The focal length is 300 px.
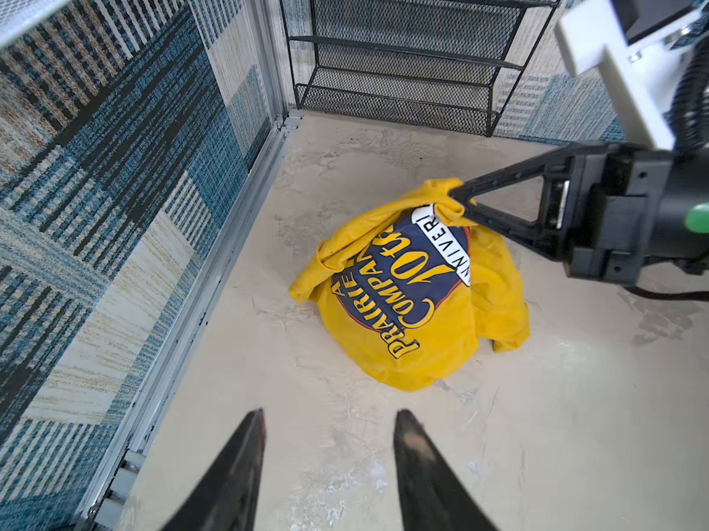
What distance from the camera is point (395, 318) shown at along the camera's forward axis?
0.934ft

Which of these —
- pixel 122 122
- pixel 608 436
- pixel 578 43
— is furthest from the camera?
pixel 608 436

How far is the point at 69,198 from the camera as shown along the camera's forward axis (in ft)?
0.876

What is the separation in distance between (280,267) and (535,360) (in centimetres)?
37.1

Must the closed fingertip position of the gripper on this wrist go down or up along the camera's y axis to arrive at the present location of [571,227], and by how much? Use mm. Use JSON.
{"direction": "up", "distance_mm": 70}

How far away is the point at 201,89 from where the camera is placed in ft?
1.374

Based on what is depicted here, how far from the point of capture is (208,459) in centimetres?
34.7

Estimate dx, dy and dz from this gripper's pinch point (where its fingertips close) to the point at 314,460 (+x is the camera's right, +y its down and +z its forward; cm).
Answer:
(-4.0, 16.5, 25.6)

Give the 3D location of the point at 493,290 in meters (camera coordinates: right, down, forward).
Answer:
(0.137, 0.024, 0.313)

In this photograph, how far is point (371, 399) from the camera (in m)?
0.382

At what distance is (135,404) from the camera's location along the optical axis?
0.406 meters

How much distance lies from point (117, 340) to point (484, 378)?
472mm

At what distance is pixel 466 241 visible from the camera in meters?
0.249

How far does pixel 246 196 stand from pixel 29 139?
345 millimetres

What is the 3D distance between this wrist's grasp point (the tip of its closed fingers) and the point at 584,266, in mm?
175

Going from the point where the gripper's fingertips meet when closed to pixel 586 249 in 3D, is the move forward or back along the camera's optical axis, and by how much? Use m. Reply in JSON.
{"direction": "forward", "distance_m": 0.089}

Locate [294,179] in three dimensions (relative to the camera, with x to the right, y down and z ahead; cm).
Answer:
(-11.6, -15.1, 54.7)

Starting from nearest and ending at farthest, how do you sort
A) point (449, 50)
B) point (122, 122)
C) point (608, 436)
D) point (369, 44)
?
point (122, 122), point (608, 436), point (369, 44), point (449, 50)

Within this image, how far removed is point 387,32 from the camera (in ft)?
1.668

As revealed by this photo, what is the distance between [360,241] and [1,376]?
342mm

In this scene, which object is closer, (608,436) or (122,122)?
(122,122)

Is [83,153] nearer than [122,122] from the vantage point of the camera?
Yes

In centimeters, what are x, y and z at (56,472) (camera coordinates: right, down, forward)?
(-33.8, 22.1, 31.5)

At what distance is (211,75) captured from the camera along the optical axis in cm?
43.5

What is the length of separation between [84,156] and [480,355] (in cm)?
50.2

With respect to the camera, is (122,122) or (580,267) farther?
(122,122)

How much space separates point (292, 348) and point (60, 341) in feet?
0.827
